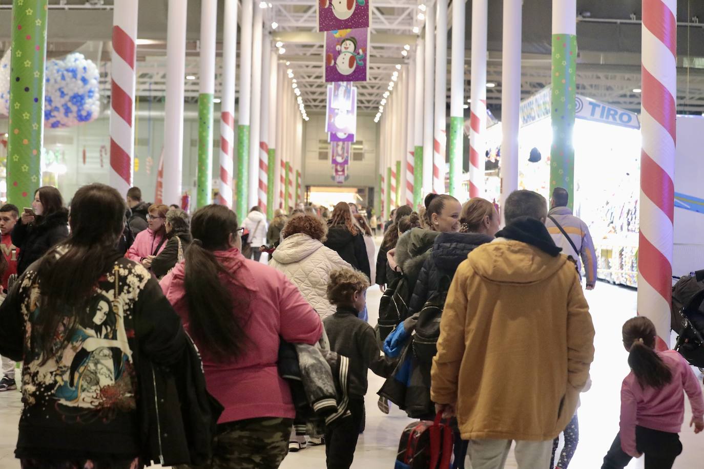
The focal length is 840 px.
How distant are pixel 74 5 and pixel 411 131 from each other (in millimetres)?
12326

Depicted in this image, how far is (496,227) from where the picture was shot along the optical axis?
3.76 metres

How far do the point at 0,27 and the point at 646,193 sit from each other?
797 inches

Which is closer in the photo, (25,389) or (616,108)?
(25,389)

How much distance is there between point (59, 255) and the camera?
95.7 inches

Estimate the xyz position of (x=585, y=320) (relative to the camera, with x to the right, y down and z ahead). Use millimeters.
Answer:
(842, 311, 3027)

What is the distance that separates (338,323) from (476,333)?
4.47ft

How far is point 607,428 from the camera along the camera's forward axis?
5.68m

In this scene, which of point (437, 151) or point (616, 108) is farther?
point (437, 151)

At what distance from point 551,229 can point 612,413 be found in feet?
7.07

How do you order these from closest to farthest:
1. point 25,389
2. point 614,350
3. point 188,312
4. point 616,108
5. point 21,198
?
point 25,389 < point 188,312 < point 21,198 < point 614,350 < point 616,108

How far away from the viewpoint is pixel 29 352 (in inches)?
95.6

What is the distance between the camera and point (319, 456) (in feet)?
16.6

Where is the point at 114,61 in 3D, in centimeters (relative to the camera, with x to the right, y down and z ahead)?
(-275, -200, 972)

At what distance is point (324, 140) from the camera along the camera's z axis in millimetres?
51156

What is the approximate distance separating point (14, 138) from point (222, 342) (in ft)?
16.2

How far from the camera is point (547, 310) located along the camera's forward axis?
3037 millimetres

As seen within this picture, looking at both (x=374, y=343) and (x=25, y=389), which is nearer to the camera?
(x=25, y=389)

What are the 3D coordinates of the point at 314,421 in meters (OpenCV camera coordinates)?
(-0.13, 0.65, 2.90)

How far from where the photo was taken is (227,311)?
110 inches

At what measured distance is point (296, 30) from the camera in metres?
28.9

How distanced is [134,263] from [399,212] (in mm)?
5916

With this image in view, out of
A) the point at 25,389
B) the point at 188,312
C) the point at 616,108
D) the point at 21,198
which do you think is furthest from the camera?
the point at 616,108
